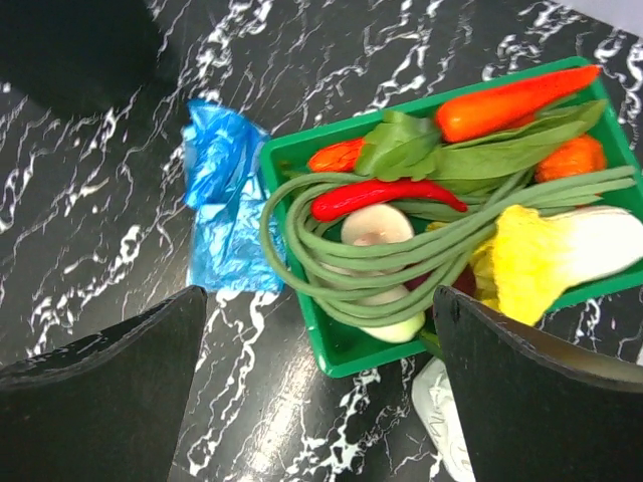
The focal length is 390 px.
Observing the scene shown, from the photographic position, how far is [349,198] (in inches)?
15.46

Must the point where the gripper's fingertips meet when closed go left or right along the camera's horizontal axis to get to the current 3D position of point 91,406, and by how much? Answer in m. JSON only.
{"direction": "left", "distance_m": 0.044}

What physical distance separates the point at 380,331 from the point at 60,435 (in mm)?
321

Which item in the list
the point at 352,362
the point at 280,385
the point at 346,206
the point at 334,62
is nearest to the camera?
the point at 352,362

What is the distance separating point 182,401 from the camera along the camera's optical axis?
0.408 ft

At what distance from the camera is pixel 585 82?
0.41 meters

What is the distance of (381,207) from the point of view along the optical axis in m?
0.40

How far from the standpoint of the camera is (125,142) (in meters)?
0.48

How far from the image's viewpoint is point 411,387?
425 millimetres

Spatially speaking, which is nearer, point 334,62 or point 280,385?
point 280,385

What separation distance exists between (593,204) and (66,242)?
0.59 metres

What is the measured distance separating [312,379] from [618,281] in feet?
1.06

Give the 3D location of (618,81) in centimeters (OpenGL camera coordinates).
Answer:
(36.5, 20.4, -48.5)

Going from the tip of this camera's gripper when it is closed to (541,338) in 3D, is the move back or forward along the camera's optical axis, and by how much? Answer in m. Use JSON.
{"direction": "back", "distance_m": 0.057}

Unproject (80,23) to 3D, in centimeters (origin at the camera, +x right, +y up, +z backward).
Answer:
(-23.3, 21.1, -37.0)

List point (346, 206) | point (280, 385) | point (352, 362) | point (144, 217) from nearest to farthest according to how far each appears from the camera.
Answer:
point (352, 362) → point (346, 206) → point (280, 385) → point (144, 217)

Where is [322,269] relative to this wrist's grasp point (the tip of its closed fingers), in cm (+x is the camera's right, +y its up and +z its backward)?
(-0.1, -0.3, -21.0)

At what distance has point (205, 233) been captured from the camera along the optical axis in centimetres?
43.7

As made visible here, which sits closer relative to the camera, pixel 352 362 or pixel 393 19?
pixel 352 362

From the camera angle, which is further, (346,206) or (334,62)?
(334,62)

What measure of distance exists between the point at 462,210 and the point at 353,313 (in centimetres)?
16.2

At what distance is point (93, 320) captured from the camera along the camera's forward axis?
442 mm

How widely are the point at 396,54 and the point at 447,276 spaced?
0.994 feet

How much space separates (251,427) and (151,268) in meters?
0.21

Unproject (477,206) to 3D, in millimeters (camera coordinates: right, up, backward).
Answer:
(160, 41, -414)

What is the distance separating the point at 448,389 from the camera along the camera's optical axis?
34.1cm

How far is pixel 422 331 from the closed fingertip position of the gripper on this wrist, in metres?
0.25
